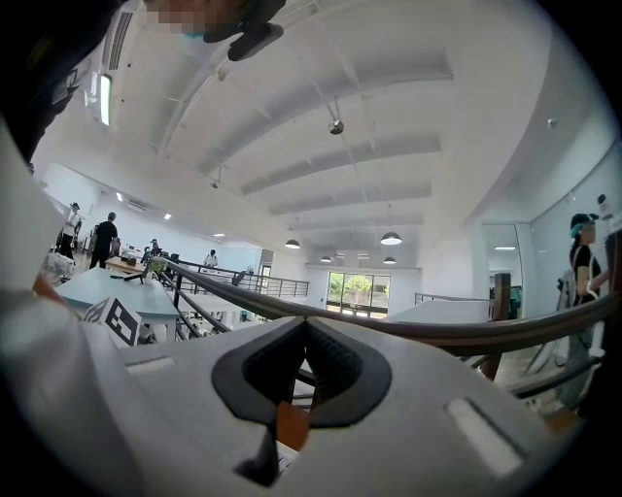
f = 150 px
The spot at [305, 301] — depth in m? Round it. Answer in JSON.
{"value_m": 6.3}

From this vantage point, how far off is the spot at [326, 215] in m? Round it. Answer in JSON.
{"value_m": 4.9}

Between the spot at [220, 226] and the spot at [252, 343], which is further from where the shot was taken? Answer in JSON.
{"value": "spot at [220, 226]"}

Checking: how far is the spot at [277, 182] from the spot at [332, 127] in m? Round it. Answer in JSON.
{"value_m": 2.5}

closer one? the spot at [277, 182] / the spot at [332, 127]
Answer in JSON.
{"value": "spot at [332, 127]"}

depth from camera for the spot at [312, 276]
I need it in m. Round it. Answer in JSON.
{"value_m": 6.5}

